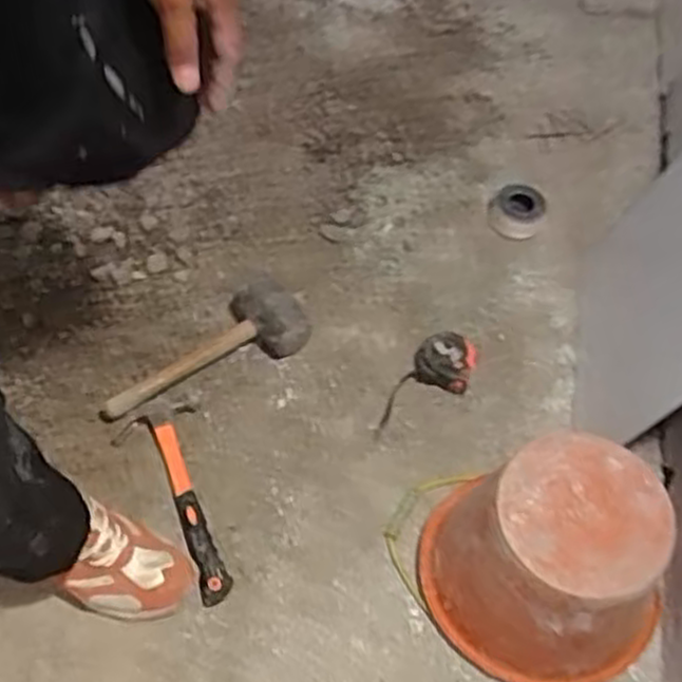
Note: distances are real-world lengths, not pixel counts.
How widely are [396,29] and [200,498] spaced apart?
1044 millimetres

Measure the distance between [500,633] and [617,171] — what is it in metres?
0.932

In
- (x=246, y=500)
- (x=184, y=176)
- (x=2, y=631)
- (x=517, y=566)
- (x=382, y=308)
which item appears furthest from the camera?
(x=184, y=176)

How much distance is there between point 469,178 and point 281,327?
0.491m

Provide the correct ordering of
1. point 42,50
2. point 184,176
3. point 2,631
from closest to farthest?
point 42,50 → point 2,631 → point 184,176

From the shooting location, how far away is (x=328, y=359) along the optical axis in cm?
120.4

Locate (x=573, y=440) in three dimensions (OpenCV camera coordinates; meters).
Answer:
(0.251, 0.108, 0.884)

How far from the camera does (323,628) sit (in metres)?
0.961

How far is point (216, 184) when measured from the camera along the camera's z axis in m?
1.405

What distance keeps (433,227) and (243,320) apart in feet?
1.190

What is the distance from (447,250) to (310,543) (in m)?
0.537

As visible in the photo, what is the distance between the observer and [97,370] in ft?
3.871

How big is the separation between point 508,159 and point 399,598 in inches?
33.16

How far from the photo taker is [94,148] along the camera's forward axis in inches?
25.96

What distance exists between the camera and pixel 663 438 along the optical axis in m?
1.121

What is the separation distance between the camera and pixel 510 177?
1.468m

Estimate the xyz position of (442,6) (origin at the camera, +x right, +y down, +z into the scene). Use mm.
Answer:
(207, -663, 1759)

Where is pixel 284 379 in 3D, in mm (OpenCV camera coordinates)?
(-78, 56, 1175)

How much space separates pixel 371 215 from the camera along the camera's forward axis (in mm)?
1400

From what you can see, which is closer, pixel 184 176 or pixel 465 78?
pixel 184 176

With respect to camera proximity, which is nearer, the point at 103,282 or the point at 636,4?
the point at 103,282

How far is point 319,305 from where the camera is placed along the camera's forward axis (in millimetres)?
1252
